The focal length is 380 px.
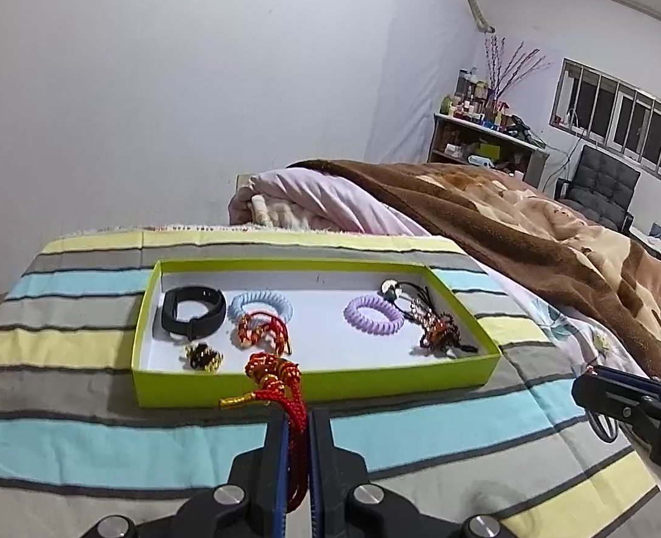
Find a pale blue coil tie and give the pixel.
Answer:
(261, 305)

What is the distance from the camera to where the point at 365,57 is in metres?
1.669

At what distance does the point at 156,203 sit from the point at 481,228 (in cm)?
108.8

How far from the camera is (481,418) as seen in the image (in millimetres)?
259

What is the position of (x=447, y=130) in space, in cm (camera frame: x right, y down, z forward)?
(81.1, -97.2, 239.8)

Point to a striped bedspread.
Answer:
(87, 453)

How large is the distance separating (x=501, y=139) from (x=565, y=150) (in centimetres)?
47.7

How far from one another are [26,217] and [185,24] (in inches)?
32.41

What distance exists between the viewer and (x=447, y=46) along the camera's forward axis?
209.7cm

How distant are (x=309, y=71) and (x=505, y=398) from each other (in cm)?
156.5

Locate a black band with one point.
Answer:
(191, 309)

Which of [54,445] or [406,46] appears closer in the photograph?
[54,445]

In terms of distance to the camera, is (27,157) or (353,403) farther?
(27,157)

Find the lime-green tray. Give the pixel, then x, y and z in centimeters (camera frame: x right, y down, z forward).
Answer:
(321, 385), at (-0.6, 7.5, 23.7)

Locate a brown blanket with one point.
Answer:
[547, 244]

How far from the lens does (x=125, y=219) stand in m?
1.192

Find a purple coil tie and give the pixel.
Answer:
[374, 314]

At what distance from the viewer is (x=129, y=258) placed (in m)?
0.376

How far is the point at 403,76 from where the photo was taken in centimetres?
193.4

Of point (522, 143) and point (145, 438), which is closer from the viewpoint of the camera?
point (145, 438)

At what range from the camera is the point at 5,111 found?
71.6cm

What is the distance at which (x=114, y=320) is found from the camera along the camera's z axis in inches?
11.14

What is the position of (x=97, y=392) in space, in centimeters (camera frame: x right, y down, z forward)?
(-15.9, 8.1, 21.1)
